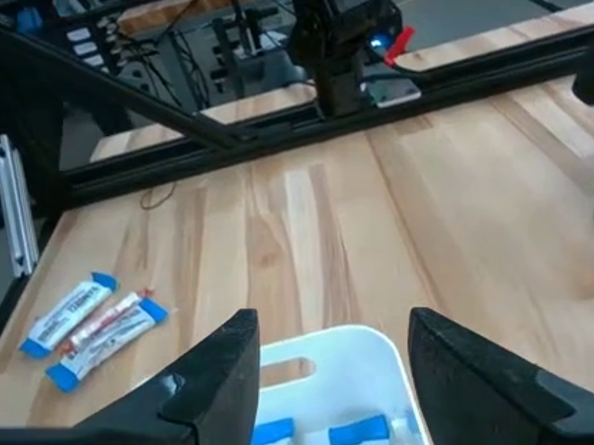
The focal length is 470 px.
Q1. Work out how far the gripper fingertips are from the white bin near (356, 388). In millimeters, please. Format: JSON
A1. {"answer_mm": 150}

